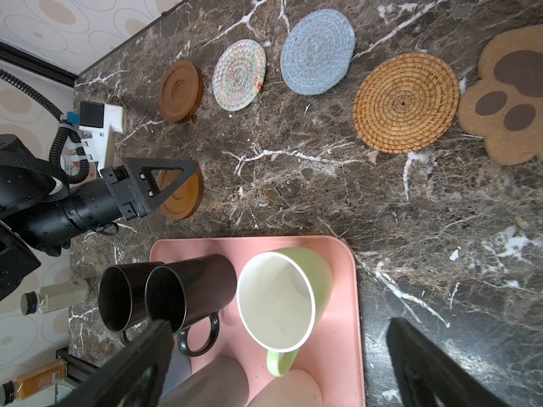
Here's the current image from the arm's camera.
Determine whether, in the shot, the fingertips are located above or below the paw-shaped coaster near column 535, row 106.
below
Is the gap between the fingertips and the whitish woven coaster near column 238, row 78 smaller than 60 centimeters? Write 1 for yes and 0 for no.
1
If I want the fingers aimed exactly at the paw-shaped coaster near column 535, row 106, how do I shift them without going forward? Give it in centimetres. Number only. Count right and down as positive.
(23.4, -6.7)
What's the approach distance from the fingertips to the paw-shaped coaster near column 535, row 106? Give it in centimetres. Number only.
15.7
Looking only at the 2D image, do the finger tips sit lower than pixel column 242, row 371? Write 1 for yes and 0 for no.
0
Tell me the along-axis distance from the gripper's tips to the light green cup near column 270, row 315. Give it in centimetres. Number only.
9.9
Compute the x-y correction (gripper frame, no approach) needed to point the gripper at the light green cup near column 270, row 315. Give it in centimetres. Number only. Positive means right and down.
(-0.8, 11.7)
